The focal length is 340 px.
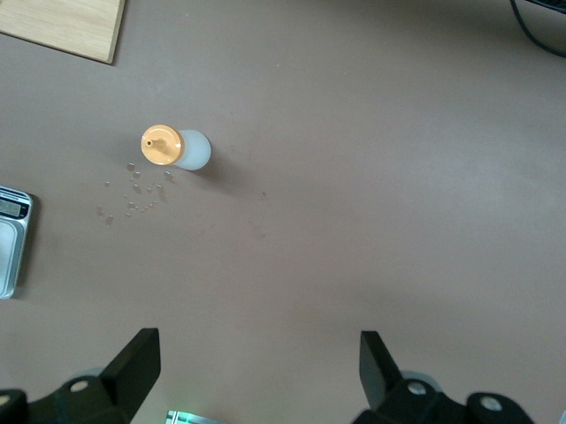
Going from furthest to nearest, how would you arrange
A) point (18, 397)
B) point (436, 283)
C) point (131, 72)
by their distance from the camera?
point (436, 283)
point (131, 72)
point (18, 397)

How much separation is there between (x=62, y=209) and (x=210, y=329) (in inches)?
13.87

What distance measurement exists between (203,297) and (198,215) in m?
0.158

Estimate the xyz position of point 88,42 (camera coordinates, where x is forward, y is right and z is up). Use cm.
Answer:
(57.1, -33.1, 28.8)

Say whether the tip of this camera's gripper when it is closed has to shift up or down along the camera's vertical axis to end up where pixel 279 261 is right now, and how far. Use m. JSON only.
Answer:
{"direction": "down", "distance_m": 0.031}

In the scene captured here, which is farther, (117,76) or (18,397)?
(117,76)

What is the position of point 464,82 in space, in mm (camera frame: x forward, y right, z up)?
(607, 321, 235)

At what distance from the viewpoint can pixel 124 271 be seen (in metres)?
0.641

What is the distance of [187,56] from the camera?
1.942 ft

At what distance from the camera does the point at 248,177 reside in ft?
2.040

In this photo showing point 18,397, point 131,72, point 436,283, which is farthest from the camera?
point 436,283

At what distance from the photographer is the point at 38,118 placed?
0.601 m

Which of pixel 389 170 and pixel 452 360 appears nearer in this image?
pixel 389 170

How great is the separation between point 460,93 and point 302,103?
285mm

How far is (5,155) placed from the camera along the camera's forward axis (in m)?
0.608

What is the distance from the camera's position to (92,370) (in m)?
0.666

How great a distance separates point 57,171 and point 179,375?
1.475 ft

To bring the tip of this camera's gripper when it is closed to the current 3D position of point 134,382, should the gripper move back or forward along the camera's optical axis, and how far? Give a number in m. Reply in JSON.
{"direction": "back", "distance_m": 0.038}

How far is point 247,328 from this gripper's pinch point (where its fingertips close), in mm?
526

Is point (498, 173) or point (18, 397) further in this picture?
point (498, 173)

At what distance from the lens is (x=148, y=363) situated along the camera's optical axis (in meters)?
0.138

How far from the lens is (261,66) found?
23.49 inches

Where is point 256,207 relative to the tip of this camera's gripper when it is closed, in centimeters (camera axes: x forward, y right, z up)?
(46.5, -4.3, 7.2)

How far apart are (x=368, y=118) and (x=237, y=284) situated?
0.389 meters

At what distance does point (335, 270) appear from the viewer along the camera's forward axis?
0.648m

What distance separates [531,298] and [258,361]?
548mm

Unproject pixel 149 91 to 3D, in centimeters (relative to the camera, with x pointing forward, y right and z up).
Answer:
(59.9, -23.8, 21.5)
